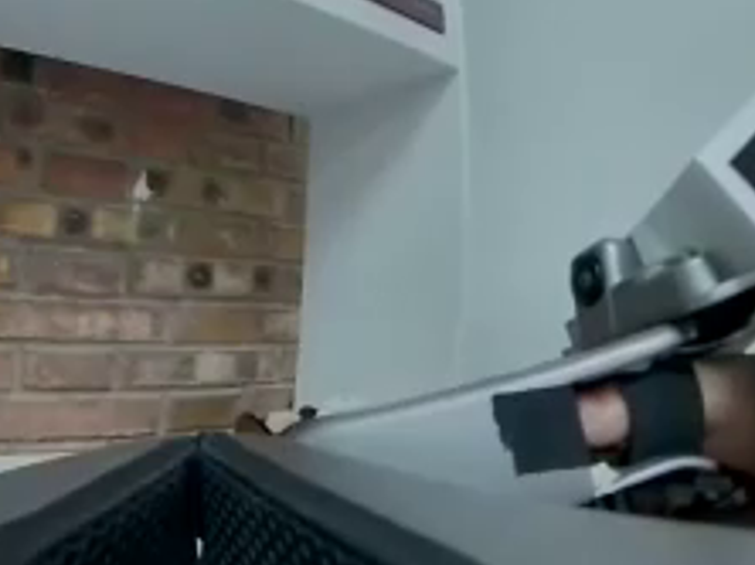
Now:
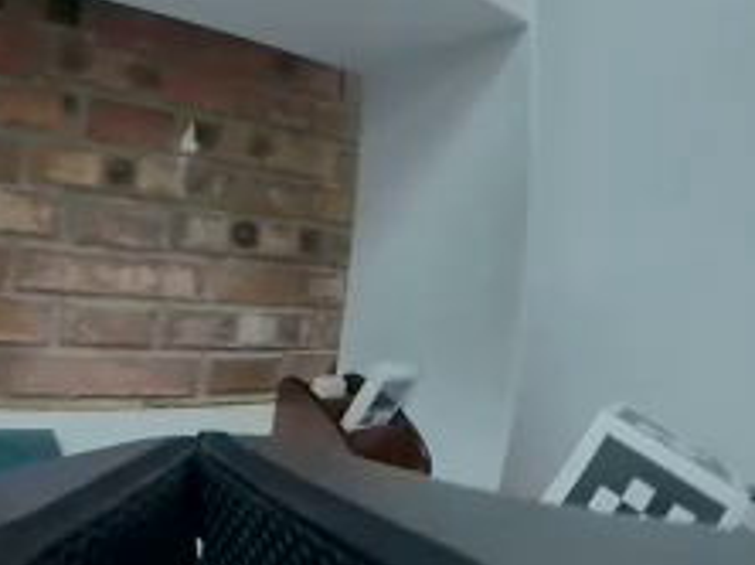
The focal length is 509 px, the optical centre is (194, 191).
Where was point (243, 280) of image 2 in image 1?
[199, 321]
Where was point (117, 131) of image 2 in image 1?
[71, 182]
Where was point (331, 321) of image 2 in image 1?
[287, 356]
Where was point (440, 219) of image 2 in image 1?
[382, 257]
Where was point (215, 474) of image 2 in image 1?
on the gripper
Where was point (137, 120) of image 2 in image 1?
[90, 171]
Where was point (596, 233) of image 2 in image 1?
[527, 267]
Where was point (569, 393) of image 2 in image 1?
hidden
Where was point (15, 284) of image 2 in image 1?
out of view
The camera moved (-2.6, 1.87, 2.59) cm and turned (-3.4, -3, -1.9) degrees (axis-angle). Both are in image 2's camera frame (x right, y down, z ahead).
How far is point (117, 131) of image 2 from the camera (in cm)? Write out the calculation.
Same point in image 1: (71, 182)
Lens distortion: small
Without the rotation = (71, 182) rotated by (3.4, 3, 1.9) degrees = (99, 148)
Disparity in x = 99 − 117 = -18 px
Pixels from centre = 99 − 194 = -95 px
Depth = (focal length × move right − pixels from centre × move ahead) ÷ disparity = (509 × (-2.6) − (-95) × 2.59) ÷ (-18) = (-1323.4 − (-246.05)) ÷ (-18) = -1077.35 ÷ (-18) = 59.9 cm
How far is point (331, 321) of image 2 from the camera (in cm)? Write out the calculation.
Same point in image 1: (287, 356)
Lens distortion: small
Without the rotation = (287, 356) rotated by (3.4, 3, 1.9) degrees = (308, 328)
Disparity in x = 308 − 331 = -23 px
Pixels from centre = 308 − 194 = 114 px
Depth = (focal length × move right − pixels from centre × move ahead) ÷ disparity = (509 × (-2.6) − 114 × 2.59) ÷ (-23) = (-1323.4 − 295.26) ÷ (-23) = -1618.66 ÷ (-23) = 70.4 cm
